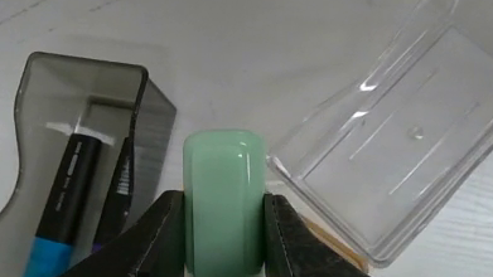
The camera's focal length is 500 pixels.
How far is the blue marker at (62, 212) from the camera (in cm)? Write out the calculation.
Physical span ≈ 2.4 cm
Edge pixels: (46, 207), (81, 218)
Span in the image = √((81 − 46)² + (218 − 207)²) = 37 px
Distance = focal length × physical span / span in the image = 500 × 2.4 / 37 = 32.4 cm
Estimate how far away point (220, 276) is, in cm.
13.4
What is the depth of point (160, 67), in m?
0.35
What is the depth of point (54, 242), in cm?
31.5
